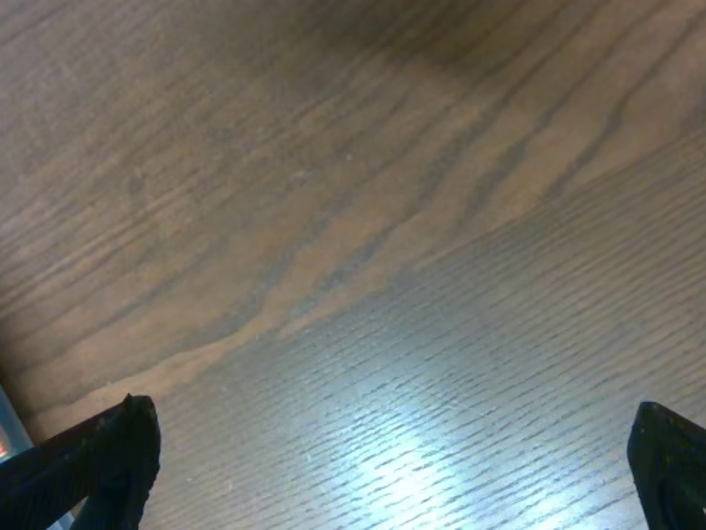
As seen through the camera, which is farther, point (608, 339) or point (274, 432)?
point (274, 432)

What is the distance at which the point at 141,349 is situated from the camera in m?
0.258

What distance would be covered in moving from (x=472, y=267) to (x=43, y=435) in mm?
251

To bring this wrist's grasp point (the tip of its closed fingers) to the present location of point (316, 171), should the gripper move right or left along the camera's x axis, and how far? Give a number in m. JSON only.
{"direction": "left", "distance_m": 0.024}

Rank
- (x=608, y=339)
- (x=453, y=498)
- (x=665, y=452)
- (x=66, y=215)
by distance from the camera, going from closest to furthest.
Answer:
(x=665, y=452), (x=608, y=339), (x=453, y=498), (x=66, y=215)

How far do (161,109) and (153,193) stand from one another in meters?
0.041

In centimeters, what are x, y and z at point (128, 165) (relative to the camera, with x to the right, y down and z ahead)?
(-11.1, -4.9, 24.6)

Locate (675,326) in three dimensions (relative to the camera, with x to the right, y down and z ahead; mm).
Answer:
(147, 28, 204)

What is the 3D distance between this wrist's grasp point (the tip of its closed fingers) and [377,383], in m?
0.143

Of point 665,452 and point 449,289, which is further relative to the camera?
point 449,289

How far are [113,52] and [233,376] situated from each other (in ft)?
0.555

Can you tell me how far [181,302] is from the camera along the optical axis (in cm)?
25.0

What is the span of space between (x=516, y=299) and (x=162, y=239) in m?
0.176

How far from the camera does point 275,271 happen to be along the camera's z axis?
238mm

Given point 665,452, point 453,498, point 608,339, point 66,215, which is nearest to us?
point 665,452

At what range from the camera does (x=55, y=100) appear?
0.816 ft

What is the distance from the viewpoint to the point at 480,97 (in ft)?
0.685

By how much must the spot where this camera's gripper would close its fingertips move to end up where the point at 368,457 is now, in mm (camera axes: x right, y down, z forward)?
(0, 62, 146)

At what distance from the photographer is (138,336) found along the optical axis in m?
0.257

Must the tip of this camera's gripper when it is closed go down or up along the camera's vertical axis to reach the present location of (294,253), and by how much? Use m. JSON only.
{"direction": "up", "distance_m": 0.040}

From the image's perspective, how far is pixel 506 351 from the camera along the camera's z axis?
8.69 inches

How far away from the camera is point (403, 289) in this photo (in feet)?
0.743

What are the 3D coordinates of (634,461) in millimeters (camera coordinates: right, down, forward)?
(56, 39, 90)

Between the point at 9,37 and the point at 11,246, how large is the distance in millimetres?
104

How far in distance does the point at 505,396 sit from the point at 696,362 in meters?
0.088

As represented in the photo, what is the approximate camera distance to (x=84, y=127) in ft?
0.812

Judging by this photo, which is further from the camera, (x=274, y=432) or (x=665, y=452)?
(x=274, y=432)
